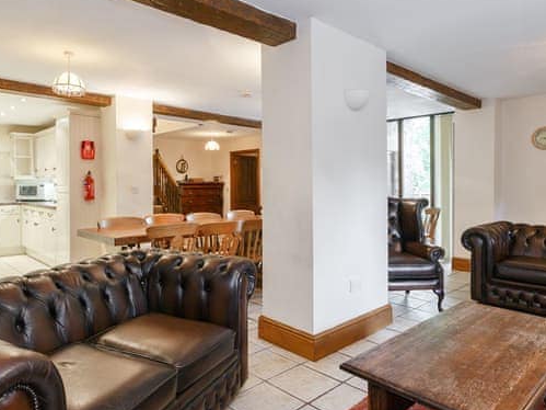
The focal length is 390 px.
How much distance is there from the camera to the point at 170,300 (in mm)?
2400

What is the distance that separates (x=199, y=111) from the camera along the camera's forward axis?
20.9ft

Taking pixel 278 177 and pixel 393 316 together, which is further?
pixel 393 316

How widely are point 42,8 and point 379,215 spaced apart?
3106 mm

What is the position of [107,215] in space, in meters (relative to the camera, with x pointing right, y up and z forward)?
(-2.39, -0.15, 5.50)

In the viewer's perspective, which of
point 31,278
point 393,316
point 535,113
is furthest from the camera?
point 535,113

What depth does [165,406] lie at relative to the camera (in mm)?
1656

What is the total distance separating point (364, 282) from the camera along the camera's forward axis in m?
3.36

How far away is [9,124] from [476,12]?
27.1 feet

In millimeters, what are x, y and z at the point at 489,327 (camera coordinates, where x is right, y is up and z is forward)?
(1216, -683, 2285)

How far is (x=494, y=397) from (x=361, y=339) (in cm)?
176

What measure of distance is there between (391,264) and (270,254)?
57.7 inches

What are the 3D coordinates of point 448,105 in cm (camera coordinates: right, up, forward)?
(245, 140, 551)

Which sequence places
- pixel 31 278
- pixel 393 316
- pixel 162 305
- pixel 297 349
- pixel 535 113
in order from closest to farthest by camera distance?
1. pixel 31 278
2. pixel 162 305
3. pixel 297 349
4. pixel 393 316
5. pixel 535 113

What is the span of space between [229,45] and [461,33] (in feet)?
6.29

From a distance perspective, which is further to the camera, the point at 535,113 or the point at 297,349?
the point at 535,113

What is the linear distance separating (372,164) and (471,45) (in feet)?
4.50

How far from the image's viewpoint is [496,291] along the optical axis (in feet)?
13.3

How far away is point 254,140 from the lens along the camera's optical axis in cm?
952

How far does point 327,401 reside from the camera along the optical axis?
239 cm

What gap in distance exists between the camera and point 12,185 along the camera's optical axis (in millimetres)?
7695

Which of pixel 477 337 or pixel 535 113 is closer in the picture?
pixel 477 337

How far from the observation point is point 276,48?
2.98 m
